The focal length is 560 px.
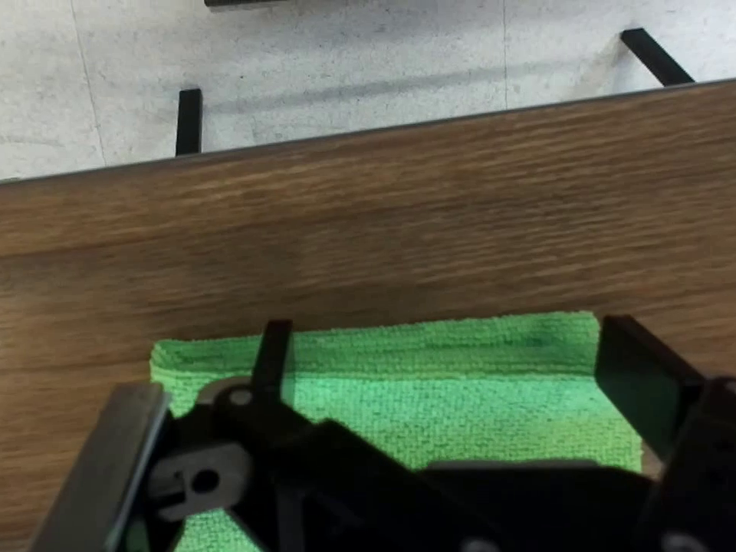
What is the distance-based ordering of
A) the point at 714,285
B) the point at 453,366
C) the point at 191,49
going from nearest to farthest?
the point at 453,366 < the point at 714,285 < the point at 191,49

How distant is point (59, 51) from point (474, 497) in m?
0.88

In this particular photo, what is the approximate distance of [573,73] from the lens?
847 mm

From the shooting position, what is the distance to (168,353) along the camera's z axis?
17.0 centimetres

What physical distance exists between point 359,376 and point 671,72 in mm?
793

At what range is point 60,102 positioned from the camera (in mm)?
780

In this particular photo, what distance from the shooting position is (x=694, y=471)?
86mm

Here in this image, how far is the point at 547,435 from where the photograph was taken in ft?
0.57

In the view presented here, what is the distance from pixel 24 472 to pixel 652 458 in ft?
0.69

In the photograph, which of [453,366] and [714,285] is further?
[714,285]

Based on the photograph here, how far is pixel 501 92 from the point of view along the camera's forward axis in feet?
2.76

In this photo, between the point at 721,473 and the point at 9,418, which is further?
the point at 9,418

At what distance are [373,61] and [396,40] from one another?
0.04m

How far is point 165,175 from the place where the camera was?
0.17 meters

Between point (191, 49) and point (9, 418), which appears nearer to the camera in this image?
point (9, 418)

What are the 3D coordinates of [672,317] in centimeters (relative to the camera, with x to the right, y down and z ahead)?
(10.2, 1.4, 19.2)

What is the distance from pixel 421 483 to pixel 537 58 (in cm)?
86.7

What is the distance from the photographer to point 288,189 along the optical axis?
6.66 inches

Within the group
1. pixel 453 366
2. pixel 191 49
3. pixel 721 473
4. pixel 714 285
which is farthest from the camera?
pixel 191 49

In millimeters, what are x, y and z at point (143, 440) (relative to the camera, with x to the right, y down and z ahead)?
(-39, 29, 98)

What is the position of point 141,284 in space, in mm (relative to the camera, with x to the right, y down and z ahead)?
(-70, 2, 171)

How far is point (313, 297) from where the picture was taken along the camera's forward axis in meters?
0.18

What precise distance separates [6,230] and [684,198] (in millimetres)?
208
